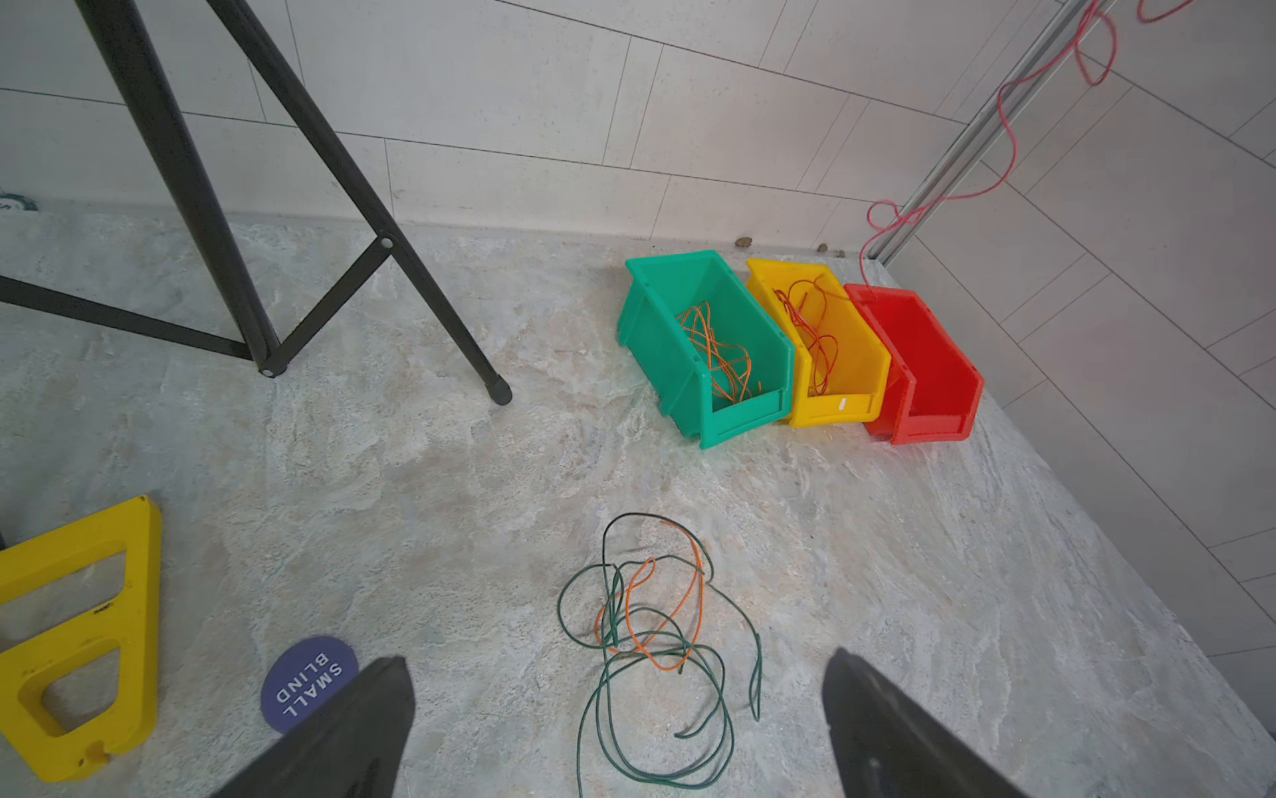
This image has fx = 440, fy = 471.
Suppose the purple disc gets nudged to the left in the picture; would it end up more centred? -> no
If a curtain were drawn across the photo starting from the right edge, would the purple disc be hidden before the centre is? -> no
